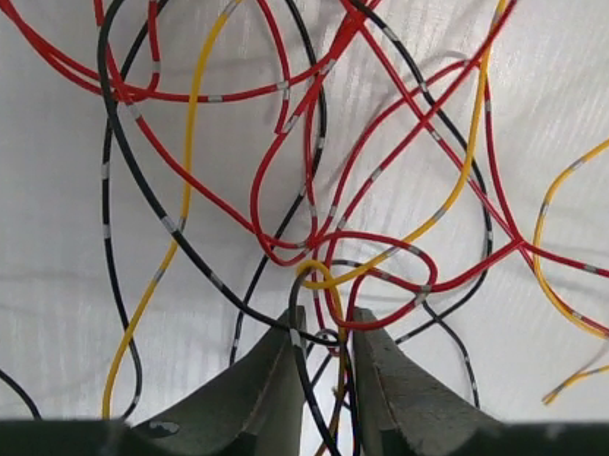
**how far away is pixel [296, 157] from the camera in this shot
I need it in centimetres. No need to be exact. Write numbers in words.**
fifteen centimetres

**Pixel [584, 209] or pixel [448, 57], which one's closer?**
pixel [448, 57]

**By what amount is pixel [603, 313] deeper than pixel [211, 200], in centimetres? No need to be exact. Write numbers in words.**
four centimetres

